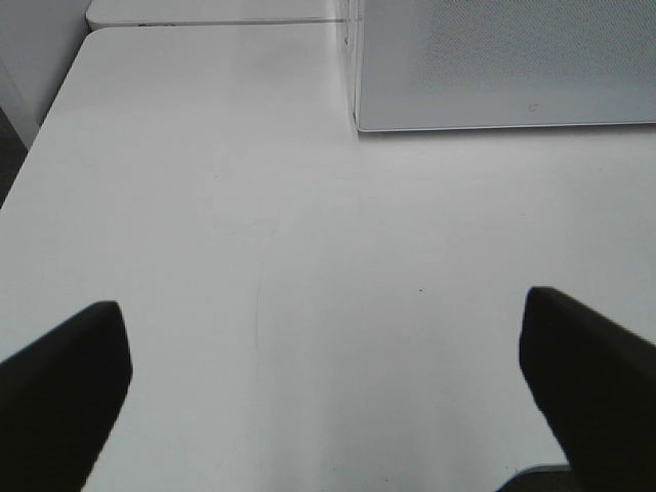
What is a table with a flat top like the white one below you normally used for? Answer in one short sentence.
It is normally used for holding things up on a flat surface.
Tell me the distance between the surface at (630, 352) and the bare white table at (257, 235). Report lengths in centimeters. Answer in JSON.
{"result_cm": 38.3}
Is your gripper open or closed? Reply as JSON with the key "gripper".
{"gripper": "open"}
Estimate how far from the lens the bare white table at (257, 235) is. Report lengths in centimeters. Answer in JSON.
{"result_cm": 45.3}
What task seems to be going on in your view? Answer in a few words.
No clear task; nothing is being handled.
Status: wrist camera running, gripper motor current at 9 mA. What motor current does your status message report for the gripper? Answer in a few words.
9 mA
